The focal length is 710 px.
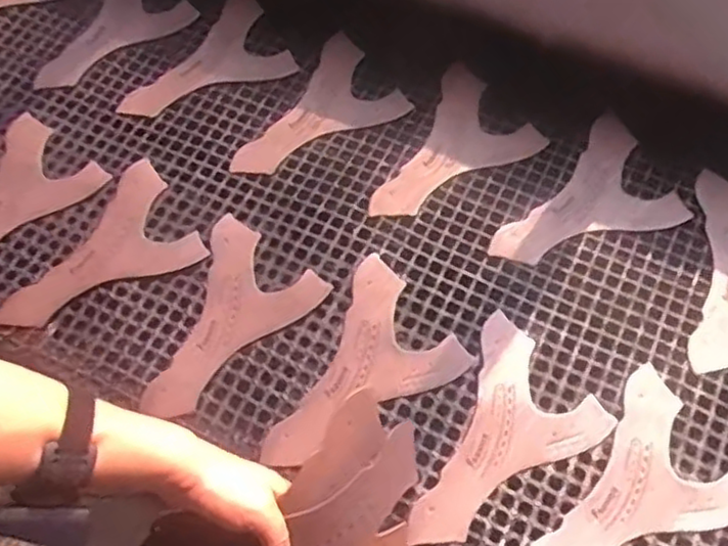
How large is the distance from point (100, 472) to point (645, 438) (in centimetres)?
48.4

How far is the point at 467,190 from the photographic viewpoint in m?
0.803

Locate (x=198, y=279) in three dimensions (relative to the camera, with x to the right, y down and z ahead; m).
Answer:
(-0.177, 0.007, 0.767)

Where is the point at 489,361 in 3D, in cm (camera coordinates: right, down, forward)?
(12.5, 8.8, 71.1)

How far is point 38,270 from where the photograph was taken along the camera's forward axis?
30.61 inches

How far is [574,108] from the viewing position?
2.780ft

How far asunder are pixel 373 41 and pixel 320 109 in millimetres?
132

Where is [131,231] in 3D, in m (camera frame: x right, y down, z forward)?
(-0.257, -0.046, 0.788)

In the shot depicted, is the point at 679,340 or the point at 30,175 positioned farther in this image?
the point at 30,175

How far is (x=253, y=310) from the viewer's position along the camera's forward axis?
745 millimetres

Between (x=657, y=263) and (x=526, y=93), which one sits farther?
(x=526, y=93)

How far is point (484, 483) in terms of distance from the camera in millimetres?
662

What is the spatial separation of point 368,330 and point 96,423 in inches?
11.89

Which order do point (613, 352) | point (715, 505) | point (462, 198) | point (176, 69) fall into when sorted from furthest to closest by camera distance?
point (176, 69) → point (462, 198) → point (613, 352) → point (715, 505)

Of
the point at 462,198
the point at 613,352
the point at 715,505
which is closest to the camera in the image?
the point at 715,505

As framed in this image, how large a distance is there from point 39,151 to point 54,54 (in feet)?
0.501

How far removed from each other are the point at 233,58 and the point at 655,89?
0.516 meters

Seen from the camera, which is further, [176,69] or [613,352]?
[176,69]

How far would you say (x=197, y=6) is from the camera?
948 mm

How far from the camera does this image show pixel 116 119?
0.867 metres

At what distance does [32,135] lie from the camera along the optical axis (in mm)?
859

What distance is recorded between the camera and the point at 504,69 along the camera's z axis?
880 millimetres

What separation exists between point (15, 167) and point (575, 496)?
2.314 feet
